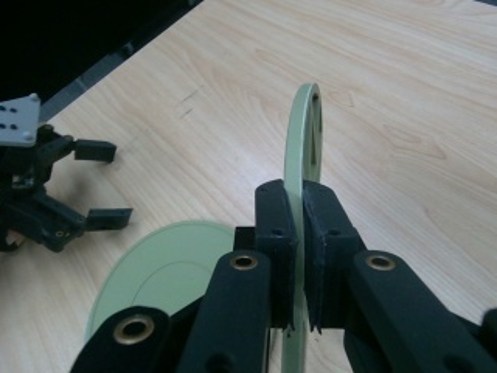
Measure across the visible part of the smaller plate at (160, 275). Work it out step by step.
Real span ≈ 14.5 cm
Edge pixels: (89, 320), (231, 228)
Span in the image = √((231 − 89)² + (320 − 228)²) = 169 px
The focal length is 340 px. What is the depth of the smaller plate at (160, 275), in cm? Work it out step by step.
Depth = focal length × real span ÷ span in the image = 340 × 14.5 ÷ 169 = 29.2 cm
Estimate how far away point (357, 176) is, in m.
0.294
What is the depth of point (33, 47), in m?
1.150
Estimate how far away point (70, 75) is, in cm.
128.5
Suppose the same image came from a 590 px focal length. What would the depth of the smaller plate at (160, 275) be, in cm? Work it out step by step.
Depth = focal length × real span ÷ span in the image = 590 × 14.5 ÷ 169 = 50.6 cm
